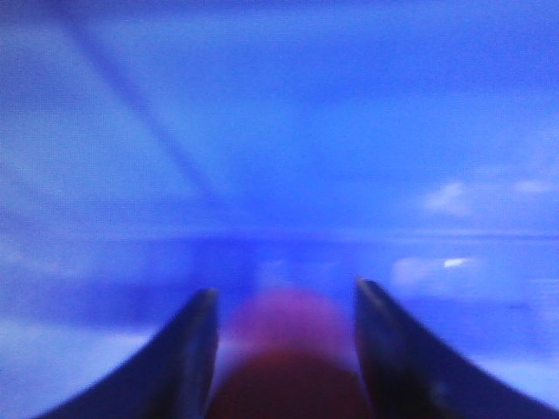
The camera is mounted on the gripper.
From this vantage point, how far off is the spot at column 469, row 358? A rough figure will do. The spot at column 469, row 358 sits about 6 inches away.
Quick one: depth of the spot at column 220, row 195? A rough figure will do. 6 inches, roughly.
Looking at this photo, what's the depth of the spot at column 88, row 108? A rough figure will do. Roughly 4 inches from the viewpoint.
